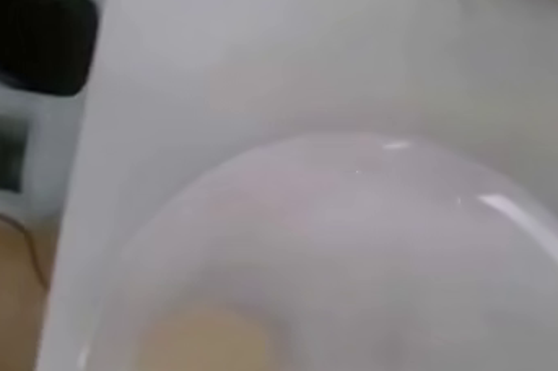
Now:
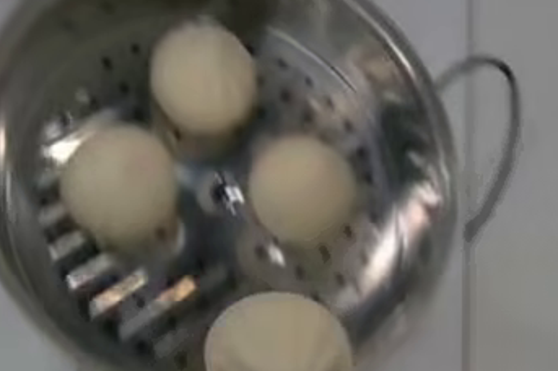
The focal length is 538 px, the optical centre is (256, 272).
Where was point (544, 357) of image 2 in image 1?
out of view
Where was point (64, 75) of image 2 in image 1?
out of view
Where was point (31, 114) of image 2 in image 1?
out of view
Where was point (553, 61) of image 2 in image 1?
out of view
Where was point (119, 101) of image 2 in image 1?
out of view
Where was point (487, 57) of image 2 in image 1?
out of view
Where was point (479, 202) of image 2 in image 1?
out of view
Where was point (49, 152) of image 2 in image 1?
out of view
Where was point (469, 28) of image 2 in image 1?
out of view
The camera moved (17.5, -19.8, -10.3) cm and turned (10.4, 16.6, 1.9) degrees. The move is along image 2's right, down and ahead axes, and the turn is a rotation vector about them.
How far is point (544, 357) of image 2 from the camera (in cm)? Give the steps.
In image 1: out of view, so can't triangulate
Depth by eye ≈ 59.8 cm
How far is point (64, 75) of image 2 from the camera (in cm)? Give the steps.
In image 1: out of view, so can't triangulate
Depth by eye ≈ 37.7 cm
